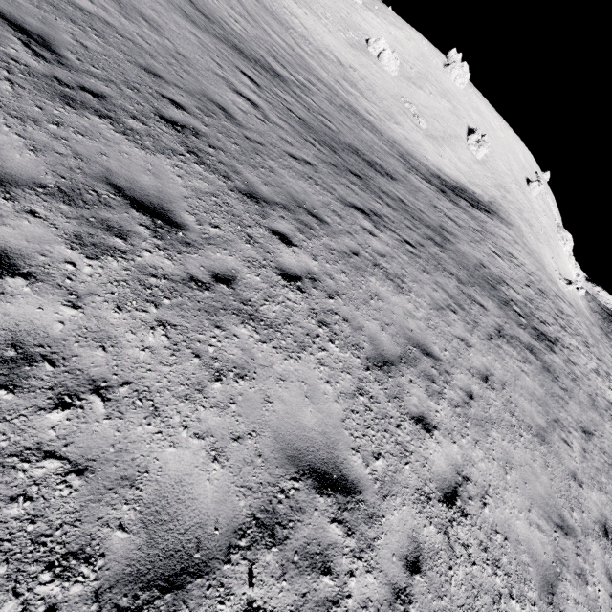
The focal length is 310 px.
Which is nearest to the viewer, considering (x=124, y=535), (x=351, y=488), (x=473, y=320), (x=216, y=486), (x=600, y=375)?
(x=124, y=535)

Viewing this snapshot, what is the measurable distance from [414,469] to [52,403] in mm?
4311

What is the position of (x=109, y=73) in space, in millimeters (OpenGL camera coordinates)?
(-3795, 4497, -5910)

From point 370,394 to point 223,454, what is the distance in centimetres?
253

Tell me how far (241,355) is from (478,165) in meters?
71.5

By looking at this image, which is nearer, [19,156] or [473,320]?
[19,156]

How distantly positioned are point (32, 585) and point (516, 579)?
571cm

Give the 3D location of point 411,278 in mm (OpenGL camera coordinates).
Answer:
(3035, 783, -8789)

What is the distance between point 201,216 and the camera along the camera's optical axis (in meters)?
4.82

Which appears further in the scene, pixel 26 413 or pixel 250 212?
pixel 250 212

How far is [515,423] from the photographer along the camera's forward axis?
732 centimetres

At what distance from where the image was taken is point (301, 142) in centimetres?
1109

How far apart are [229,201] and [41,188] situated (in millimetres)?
2741

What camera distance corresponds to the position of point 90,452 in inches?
90.4

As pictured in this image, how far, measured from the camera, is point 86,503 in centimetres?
212

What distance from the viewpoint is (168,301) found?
350 centimetres

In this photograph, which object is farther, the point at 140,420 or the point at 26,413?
the point at 140,420

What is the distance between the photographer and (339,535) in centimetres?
312

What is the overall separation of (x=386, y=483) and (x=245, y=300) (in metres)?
3.02

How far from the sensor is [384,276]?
7.73 metres

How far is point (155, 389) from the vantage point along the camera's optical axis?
2.84m

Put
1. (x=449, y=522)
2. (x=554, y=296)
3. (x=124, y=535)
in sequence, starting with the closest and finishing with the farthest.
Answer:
(x=124, y=535) → (x=449, y=522) → (x=554, y=296)

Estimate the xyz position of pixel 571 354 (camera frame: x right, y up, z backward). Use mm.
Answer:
(14363, -2614, -16562)
